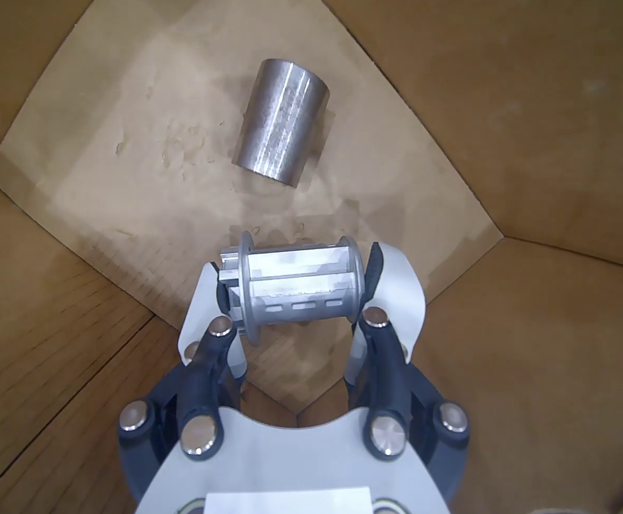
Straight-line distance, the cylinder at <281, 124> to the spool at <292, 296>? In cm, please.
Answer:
8.5 cm
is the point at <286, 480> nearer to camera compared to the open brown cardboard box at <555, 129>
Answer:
yes
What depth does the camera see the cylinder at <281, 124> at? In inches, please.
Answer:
It's about 4.9 in away.
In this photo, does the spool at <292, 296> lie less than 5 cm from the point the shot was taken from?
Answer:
no
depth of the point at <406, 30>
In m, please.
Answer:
I'd say 0.105 m.
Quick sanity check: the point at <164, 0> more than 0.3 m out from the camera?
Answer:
no
